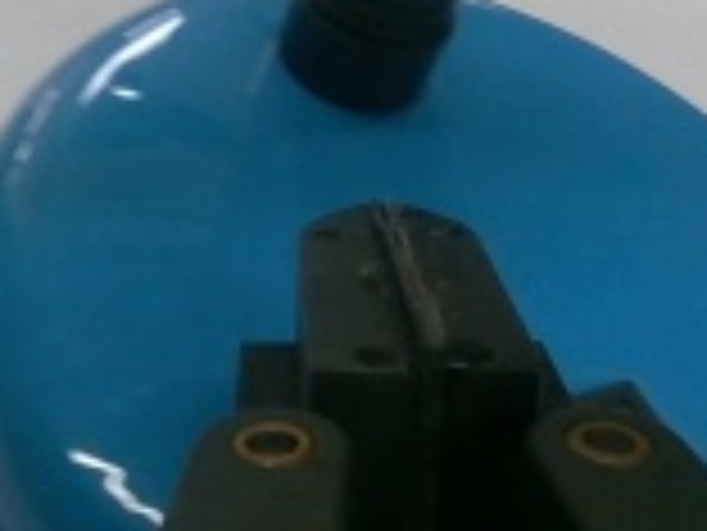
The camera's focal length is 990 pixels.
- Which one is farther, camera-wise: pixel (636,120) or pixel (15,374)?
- Pixel (636,120)
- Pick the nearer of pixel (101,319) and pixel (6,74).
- Pixel (101,319)
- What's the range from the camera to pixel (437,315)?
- 8.5 cm
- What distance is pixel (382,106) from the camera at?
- 14.6 cm
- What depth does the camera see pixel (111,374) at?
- 10.7 cm
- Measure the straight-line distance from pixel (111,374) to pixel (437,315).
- 4.1 cm
